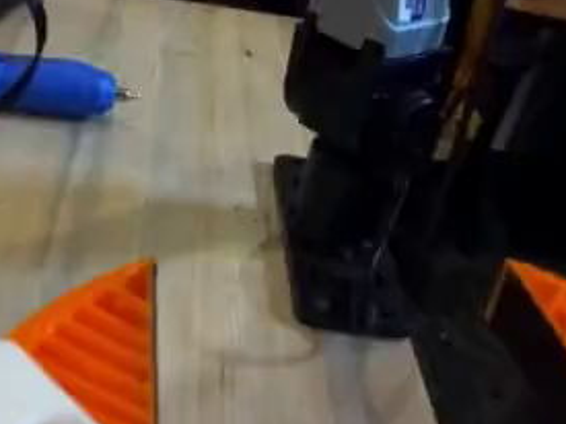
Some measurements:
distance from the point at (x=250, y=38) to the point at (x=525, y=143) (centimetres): 155.6
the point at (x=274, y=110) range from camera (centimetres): 71.0
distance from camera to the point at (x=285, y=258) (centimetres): 50.4
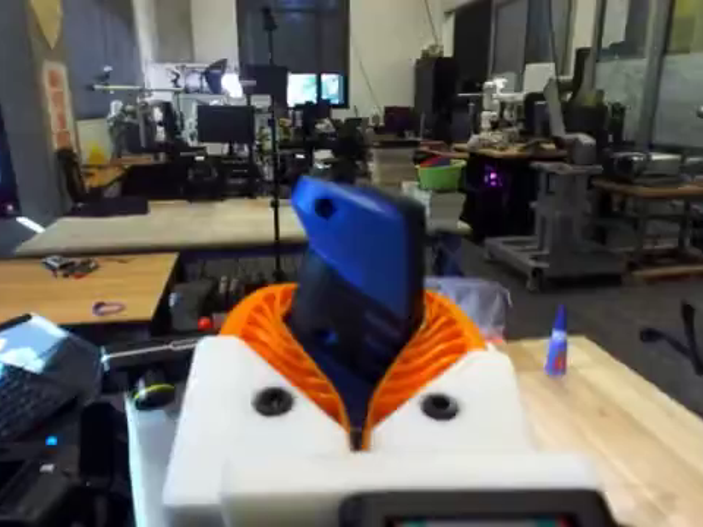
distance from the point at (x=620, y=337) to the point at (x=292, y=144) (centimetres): 314.7
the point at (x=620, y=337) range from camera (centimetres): 266.4
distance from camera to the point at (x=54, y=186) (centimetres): 262.0
